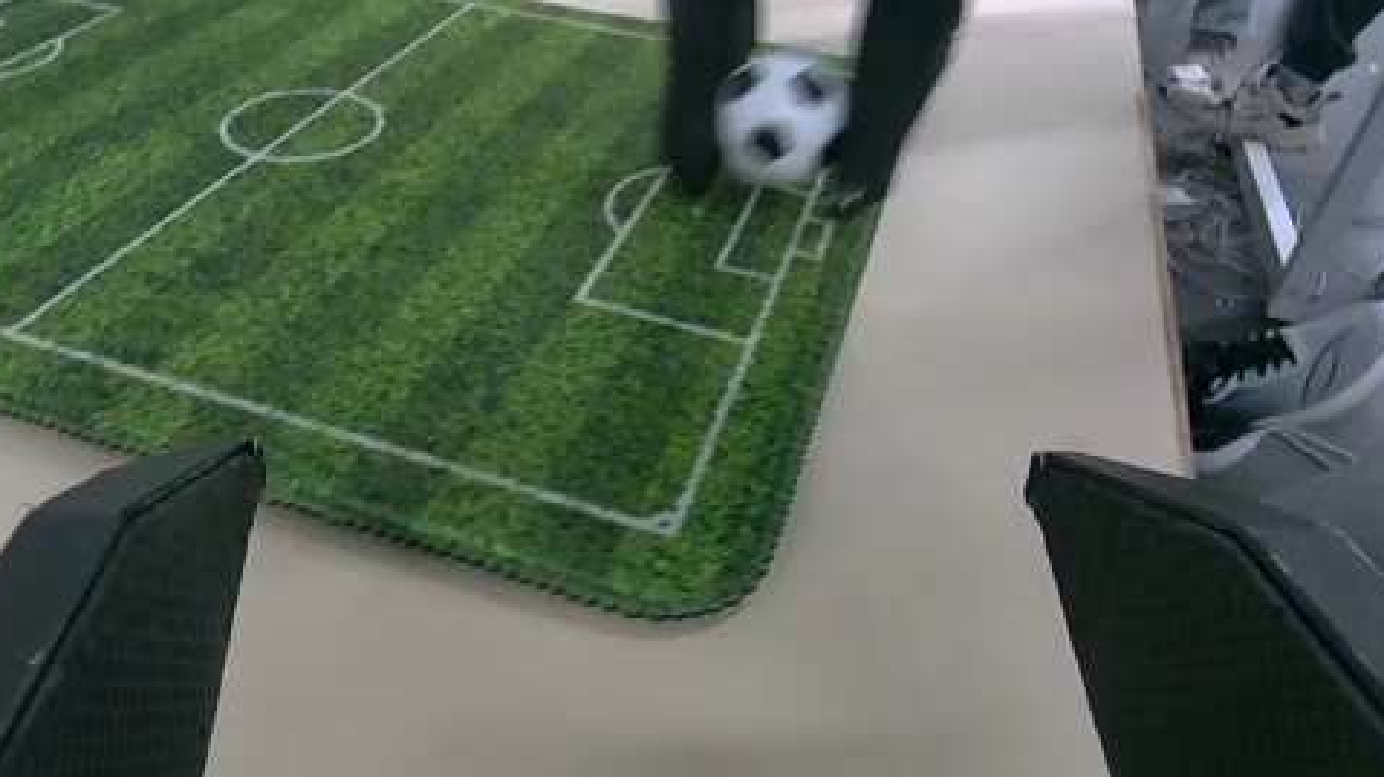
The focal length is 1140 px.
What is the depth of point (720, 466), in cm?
15.6
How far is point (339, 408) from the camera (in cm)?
16.2
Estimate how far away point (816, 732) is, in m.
0.125
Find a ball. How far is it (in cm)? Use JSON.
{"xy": [784, 119], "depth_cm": 21.0}
